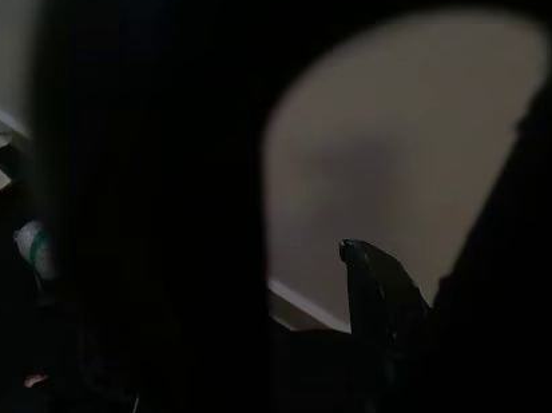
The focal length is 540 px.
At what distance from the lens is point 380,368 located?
74mm

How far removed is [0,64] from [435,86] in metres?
0.63

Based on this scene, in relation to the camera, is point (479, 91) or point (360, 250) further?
point (479, 91)

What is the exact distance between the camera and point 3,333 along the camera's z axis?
0.75 m

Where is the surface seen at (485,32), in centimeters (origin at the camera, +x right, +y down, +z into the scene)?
(10.8, -9.0, 27.8)

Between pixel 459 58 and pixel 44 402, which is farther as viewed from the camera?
pixel 44 402

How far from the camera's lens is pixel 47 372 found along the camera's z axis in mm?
717

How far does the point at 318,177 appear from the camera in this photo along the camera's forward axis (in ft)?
1.52

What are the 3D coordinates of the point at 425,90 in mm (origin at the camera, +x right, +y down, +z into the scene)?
(90, -71, 329)

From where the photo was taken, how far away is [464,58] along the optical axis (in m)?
0.30

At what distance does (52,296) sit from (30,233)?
0.10 metres

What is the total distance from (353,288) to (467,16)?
0.698ft

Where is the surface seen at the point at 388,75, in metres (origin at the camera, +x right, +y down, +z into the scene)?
(0.070, -0.082, 0.337)

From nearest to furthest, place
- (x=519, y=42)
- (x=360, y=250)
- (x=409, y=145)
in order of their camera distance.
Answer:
(x=360, y=250), (x=519, y=42), (x=409, y=145)

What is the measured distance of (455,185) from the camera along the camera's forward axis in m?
0.38

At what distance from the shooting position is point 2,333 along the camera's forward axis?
75.0 cm

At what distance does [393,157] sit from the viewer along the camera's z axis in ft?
1.29

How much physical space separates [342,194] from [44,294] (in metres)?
0.51

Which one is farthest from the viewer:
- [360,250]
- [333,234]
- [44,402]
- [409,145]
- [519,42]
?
[44,402]

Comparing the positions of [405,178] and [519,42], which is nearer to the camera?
[519,42]

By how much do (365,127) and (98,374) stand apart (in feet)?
1.65

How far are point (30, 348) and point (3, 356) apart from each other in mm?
37

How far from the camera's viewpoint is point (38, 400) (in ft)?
2.28
